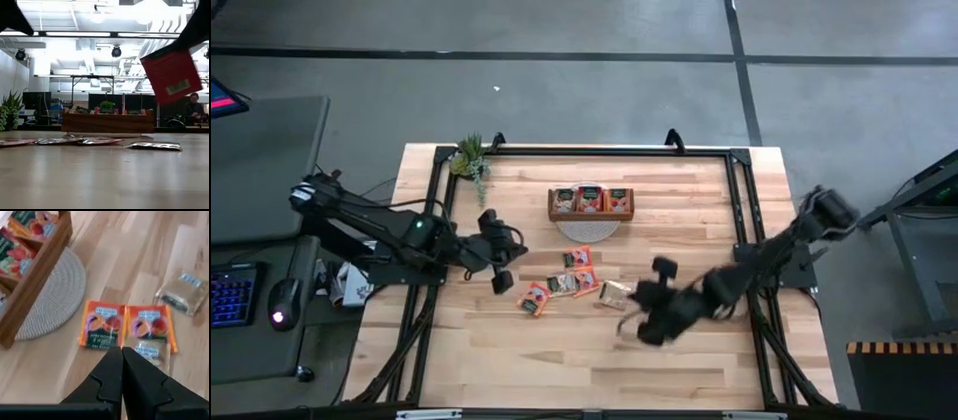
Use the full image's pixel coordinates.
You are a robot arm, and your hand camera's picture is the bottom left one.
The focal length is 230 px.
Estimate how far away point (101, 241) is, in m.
0.423
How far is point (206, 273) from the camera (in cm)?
38.7
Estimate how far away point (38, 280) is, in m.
0.344
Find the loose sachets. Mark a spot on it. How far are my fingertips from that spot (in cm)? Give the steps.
Where the fingertips would meet: pixel (125, 359), depth ≈ 11.0 cm
Loose sachets: pixel (103, 324), depth ≈ 33.4 cm
Forward = object depth - fingertip depth = 33.4 - 11.0 = 22.4 cm
Right of the fingertips ≈ -1.0 cm
Down from the fingertips ≈ -1.1 cm
Total distance = √(forward² + right² + down²) = √(22.4² + (-1.0)² + (-1.1)²) = 22.4 cm
